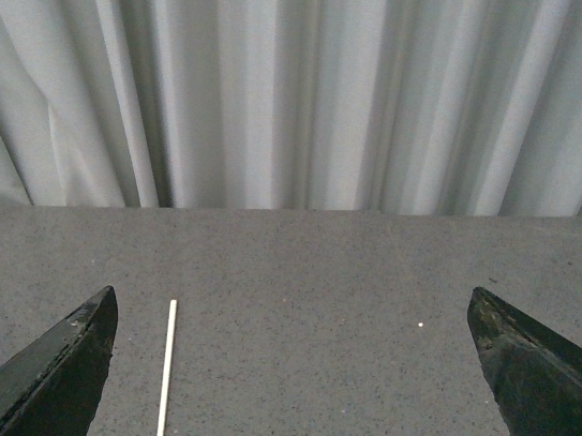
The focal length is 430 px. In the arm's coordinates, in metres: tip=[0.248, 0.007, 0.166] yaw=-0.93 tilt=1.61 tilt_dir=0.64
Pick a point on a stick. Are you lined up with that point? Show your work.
Stick: at (165, 374)
Going straight down, the gripper lands: below the image
Offset right in the image: about -0.099 m
Offset up in the image: about 0.211 m
Image right, in the arm's axes = (cos(yaw), sin(yaw)) = (cos(-0.93), sin(-0.93)) = (0.598, -0.802)
Image up, in the arm's axes = (-sin(yaw), cos(yaw)) = (0.802, 0.598)
Move = offset right * image right + offset up * image up = -0.099 * (0.598, -0.802) + 0.211 * (0.802, 0.598) = (0.110, 0.206) m
Goal = tip + move = (0.248, 0.007) + (0.110, 0.206) = (0.358, 0.213) m
Distance to move = sqrt(0.110^2 + 0.206^2) = 0.234 m
Lined up (within 0.02 m)? 0.234 >= 0.02, so no
